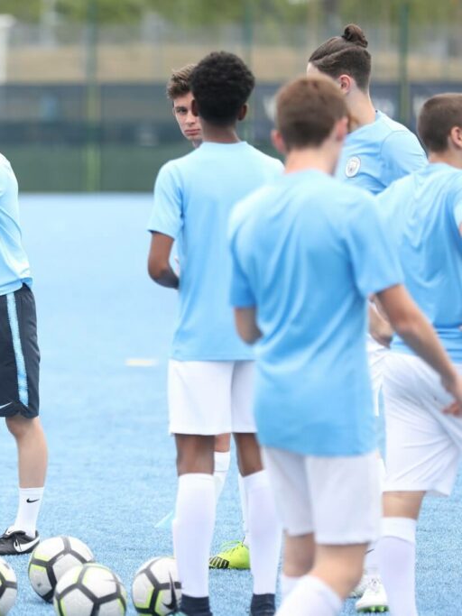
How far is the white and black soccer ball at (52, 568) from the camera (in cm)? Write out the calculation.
Edges: (33, 590), (84, 542)
True size ~ 28.3 cm
Apparent size = sqrt((84 - 33)**2 + (590 - 542)**2) = 70 px
Focal length ~ 2570 px
Depth = focal length * true size / apparent size = 2570 * 28.3 / 70 = 1039.0 cm
